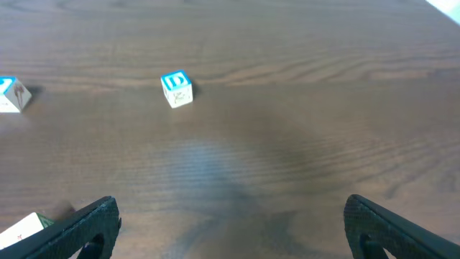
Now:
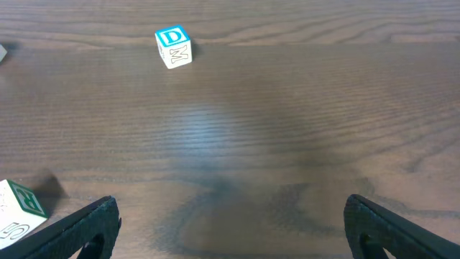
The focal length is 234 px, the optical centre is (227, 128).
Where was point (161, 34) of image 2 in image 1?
[166, 78]
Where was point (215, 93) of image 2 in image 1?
[213, 129]
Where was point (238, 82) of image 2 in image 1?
[234, 119]
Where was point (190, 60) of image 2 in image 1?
[191, 100]
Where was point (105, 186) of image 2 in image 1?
hidden
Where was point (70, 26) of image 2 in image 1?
[86, 71]
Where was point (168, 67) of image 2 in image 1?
[172, 106]
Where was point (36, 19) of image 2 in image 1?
[56, 64]
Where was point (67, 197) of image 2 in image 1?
hidden
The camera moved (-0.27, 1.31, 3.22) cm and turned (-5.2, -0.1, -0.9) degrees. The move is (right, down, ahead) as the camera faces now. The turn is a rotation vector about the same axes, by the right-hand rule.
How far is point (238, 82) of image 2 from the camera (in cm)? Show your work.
Same point in image 1: (234, 119)
Lens distortion: small
Without the rotation = (234, 119) rotated by (5.2, 0.1, 0.9) degrees = (235, 98)
Shift in y = 98 - 82 = 16 px
Pixels from centre = 98 - 128 = -30 px
Depth = (focal length * move down - pixels from centre * move ahead) / shift = (234 * 1.31 - (-30) * 3.22) / 16 = (306.54 - (-96.6)) / 16 = 403.14 / 16 = 25.2 cm
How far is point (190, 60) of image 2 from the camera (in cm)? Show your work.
Same point in image 1: (191, 100)
Lens distortion: small
Without the rotation = (191, 100) rotated by (5.2, 0.1, 0.9) degrees = (191, 78)
Shift in y = 78 - 60 = 18 px
Pixels from centre = 78 - 128 = -50 px
Depth = (focal length * move down - pixels from centre * move ahead) / shift = (234 * 1.31 - (-50) * 3.22) / 18 = (306.54 - (-161)) / 18 = 467.54 / 18 = 26.0 cm
